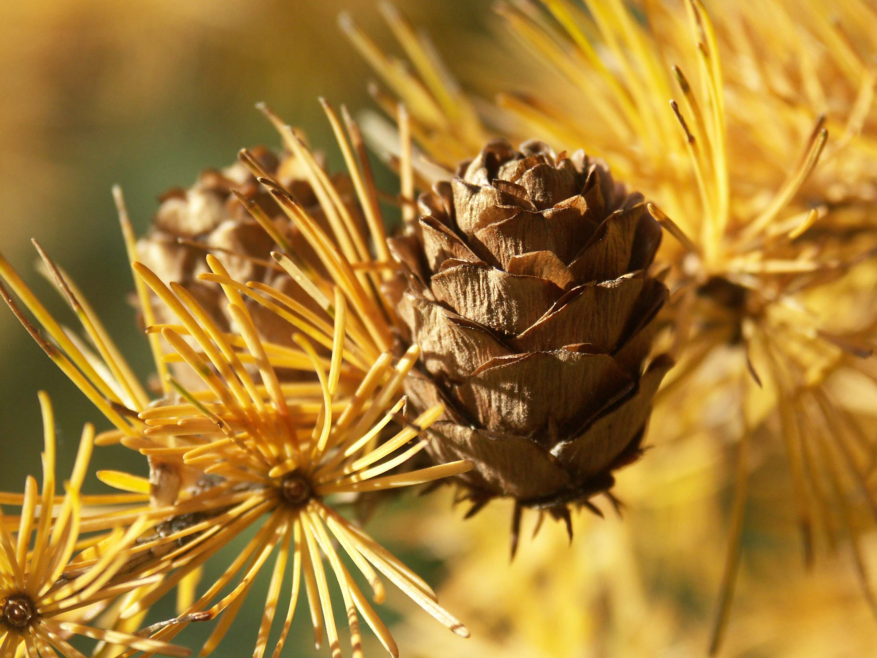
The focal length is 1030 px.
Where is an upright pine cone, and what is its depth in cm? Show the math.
Position in the image: (534, 323)
Opposite edges: (521, 146), (547, 510)
Size in pixels = sqrt((547 - 521)^2 + (510 - 146)^2) = 365 px
True size ≈ 2.9 cm
Distance = focal length * true size / size in pixels = 1030 * 2.9 / 365 = 8.2 cm
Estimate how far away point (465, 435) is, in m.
0.083
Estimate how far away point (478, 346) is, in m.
0.082
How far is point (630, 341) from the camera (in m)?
0.083
